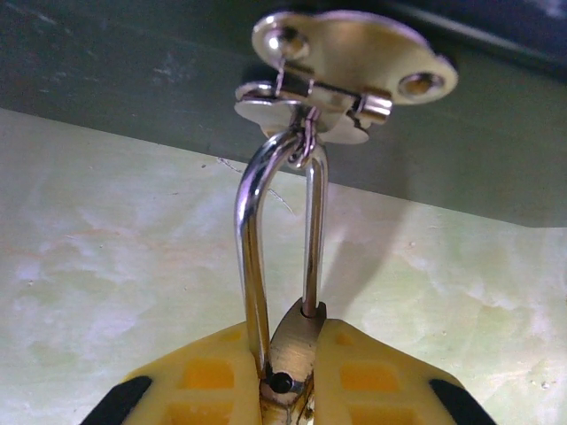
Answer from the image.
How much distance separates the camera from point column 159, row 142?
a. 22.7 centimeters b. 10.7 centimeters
b.
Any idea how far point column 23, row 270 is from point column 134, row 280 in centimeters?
3.1 centimeters
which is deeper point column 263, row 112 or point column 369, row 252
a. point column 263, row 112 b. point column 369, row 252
b.
